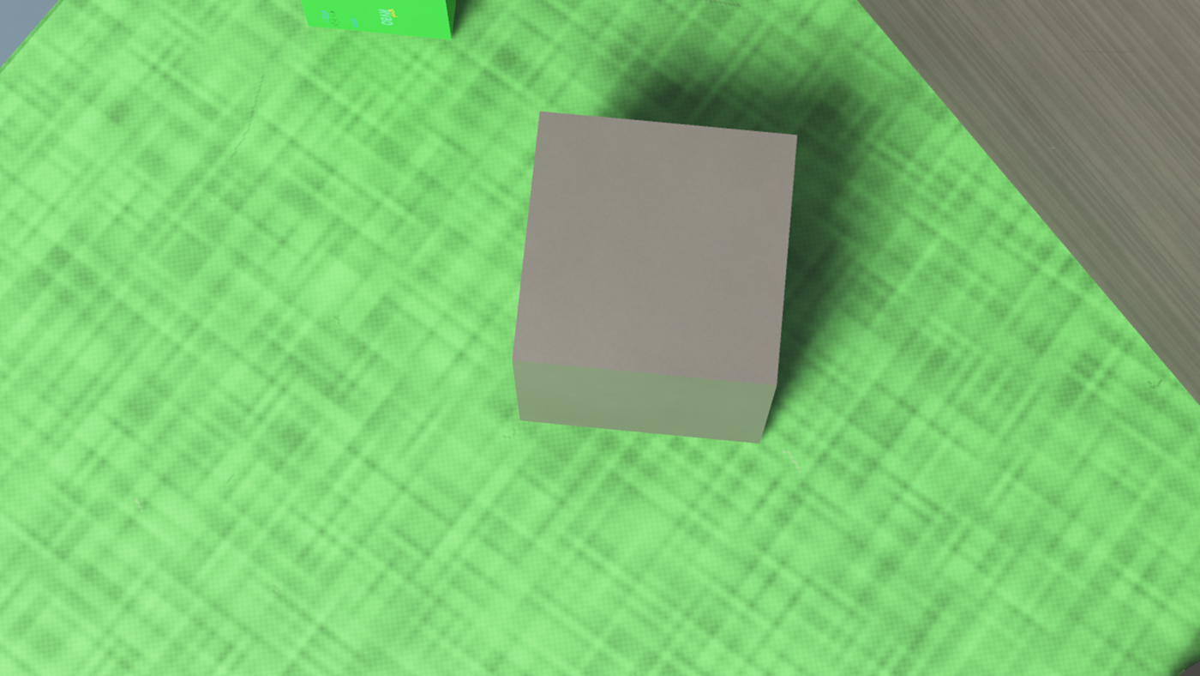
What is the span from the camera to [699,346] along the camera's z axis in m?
0.547

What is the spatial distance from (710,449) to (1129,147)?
0.127m

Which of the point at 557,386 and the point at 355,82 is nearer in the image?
the point at 557,386

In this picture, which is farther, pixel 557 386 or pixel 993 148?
pixel 993 148

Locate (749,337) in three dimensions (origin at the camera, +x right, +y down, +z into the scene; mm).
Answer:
(33, 0, 548)

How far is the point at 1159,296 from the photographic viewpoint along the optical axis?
1.910ft

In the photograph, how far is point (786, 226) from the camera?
554 millimetres

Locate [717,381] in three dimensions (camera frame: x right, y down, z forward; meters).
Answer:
(0.026, 0.010, 0.546)

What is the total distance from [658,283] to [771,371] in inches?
1.26

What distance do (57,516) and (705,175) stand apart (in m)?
0.179

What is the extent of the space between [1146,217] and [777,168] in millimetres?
85

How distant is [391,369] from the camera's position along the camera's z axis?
0.606 m

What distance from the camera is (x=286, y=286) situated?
0.612 meters

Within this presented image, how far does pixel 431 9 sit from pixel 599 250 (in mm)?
94

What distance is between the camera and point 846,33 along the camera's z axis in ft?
2.066

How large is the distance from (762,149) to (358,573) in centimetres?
14.2

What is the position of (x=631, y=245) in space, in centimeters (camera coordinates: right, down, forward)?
(0.7, -2.1, 55.3)

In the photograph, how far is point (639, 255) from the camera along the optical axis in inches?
21.75

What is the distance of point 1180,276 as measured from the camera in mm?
563

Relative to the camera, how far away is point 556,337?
54.8 centimetres
